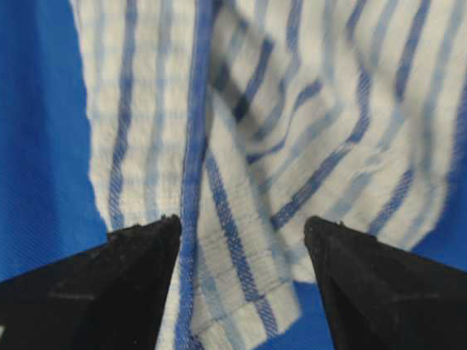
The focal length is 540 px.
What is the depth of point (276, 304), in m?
0.218
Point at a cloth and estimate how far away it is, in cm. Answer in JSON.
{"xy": [246, 117], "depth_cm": 22.2}
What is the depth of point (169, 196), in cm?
21.2
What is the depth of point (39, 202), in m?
0.223
